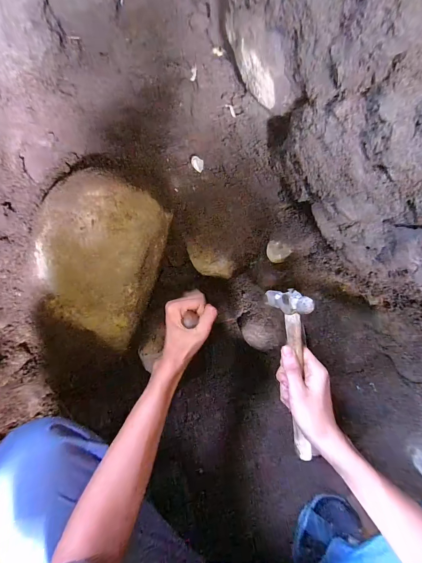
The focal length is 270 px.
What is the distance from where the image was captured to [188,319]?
0.39m

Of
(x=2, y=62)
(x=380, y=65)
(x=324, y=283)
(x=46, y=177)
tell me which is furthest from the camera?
(x=324, y=283)

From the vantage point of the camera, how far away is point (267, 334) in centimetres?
61.0

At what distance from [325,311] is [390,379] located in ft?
0.58

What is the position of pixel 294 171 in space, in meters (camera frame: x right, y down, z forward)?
(0.125, -0.166, 0.406)

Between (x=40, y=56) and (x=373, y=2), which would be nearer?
(x=373, y=2)

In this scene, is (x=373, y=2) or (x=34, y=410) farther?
(x=34, y=410)

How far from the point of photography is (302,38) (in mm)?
288

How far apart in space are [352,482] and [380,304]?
0.30 m

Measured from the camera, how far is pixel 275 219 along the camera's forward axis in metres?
0.52

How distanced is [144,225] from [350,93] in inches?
12.77

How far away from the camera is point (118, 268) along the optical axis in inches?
18.16

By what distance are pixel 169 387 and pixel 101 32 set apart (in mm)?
503

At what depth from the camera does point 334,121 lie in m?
0.31

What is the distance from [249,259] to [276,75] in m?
0.30

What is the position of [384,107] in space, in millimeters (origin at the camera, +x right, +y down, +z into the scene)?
(171, -171, 266)

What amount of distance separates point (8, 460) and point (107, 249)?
29.4 centimetres

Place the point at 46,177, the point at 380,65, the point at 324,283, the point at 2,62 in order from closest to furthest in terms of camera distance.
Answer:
1. the point at 380,65
2. the point at 2,62
3. the point at 46,177
4. the point at 324,283

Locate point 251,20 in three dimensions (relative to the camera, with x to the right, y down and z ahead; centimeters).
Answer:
(4.7, -30.6, 31.7)

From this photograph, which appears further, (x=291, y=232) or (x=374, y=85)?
(x=291, y=232)

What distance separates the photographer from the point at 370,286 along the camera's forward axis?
0.49m

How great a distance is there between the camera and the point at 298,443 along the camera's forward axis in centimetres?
41.3

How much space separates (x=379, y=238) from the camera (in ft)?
1.19
